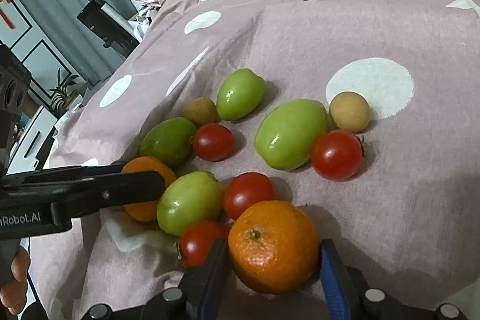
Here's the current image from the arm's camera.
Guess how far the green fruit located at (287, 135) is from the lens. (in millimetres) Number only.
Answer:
140
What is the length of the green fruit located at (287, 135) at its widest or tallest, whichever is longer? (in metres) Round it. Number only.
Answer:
0.05
